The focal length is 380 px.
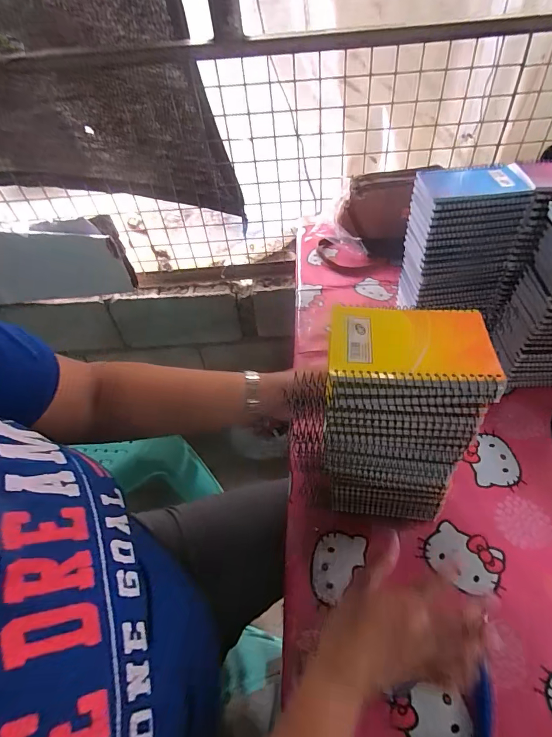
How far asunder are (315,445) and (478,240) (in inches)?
15.24

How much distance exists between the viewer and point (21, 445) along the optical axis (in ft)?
0.907

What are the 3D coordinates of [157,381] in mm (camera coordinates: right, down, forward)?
(-139, 12, 462)

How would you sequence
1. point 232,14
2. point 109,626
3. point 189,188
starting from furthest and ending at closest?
point 189,188 → point 232,14 → point 109,626

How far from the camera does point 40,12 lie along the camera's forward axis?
27.61 inches

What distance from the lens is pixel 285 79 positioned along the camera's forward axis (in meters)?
0.770

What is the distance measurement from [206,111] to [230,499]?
834mm

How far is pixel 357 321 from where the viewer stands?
13.23 inches

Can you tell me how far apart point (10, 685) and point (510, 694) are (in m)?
0.437

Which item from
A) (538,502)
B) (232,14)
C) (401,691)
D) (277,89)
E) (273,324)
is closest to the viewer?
(401,691)

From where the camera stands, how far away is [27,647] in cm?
21.6

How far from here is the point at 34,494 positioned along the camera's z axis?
0.855 ft

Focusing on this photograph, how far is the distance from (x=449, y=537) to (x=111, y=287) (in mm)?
1051

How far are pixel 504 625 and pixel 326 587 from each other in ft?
0.631

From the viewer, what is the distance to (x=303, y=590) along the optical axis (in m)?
0.462

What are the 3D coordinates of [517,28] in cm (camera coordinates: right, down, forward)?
(49.5, -69.8, 68.9)

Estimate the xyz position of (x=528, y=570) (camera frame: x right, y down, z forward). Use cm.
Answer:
(29.7, 23.1, 44.5)

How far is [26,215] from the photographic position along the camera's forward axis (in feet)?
3.287

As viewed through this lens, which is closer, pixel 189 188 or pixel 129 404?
pixel 129 404

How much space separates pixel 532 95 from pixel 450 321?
2.835 feet

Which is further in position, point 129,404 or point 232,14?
point 232,14

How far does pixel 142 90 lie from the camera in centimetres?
79.5

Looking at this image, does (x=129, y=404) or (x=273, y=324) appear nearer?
(x=129, y=404)
